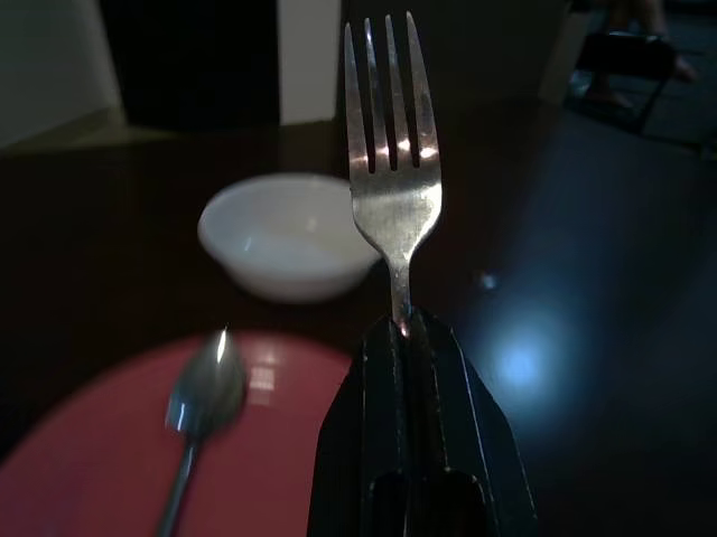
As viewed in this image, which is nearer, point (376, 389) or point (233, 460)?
point (376, 389)

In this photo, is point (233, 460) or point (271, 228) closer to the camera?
point (233, 460)

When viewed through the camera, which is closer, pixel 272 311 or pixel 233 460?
pixel 233 460

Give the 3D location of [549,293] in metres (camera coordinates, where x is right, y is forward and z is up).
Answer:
(0.149, 0.361, -0.021)

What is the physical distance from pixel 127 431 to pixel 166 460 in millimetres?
26

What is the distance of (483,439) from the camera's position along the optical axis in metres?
0.070

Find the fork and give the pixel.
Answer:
[392,168]

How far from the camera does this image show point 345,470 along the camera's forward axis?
0.068 metres

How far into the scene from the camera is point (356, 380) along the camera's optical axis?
85 mm

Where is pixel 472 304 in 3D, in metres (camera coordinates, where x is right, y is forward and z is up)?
(0.083, 0.343, -0.028)

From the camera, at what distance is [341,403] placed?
82 mm

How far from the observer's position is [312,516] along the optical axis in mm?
64

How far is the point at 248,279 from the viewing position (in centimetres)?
29.3

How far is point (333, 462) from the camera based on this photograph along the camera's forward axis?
7.0 cm

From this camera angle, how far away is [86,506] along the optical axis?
19.2cm

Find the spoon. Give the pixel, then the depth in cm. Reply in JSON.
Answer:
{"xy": [203, 393], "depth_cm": 23.2}

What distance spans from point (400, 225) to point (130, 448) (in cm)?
18.1

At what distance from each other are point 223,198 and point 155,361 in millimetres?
156

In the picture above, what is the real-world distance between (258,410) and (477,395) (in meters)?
0.182
